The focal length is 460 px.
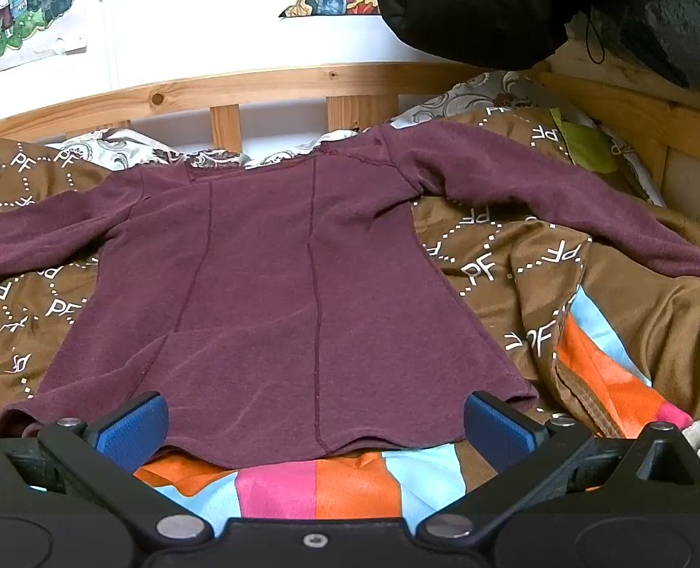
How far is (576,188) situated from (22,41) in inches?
35.51

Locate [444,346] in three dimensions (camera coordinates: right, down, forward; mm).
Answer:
(73, 48, 345)

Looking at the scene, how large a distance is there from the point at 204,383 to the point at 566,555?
1.048 feet

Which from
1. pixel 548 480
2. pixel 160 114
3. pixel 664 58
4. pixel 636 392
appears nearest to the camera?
pixel 548 480

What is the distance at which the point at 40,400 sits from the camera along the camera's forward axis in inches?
9.92

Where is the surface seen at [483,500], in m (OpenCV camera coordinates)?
(0.021, 0.033, 0.063)

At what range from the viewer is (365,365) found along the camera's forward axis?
34.4 centimetres

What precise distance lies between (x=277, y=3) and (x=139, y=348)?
1.994 feet

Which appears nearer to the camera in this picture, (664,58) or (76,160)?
(664,58)

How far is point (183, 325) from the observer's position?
39.0cm

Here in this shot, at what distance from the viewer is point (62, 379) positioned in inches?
12.44

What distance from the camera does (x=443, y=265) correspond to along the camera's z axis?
0.422 metres

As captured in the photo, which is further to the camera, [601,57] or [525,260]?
[601,57]

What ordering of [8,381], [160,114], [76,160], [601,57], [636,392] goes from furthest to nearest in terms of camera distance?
[160,114] > [76,160] > [601,57] > [8,381] > [636,392]

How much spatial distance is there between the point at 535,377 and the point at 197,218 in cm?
39.5

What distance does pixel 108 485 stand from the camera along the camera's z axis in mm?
61

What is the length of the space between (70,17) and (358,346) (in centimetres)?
74.9

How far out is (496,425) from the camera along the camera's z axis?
10.9cm

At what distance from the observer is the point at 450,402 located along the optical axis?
0.305 m

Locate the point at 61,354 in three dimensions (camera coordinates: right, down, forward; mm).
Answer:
(-248, 62, 336)

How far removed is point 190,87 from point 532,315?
60.1 centimetres

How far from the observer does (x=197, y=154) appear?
67.5cm

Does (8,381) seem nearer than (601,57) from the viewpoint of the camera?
Yes
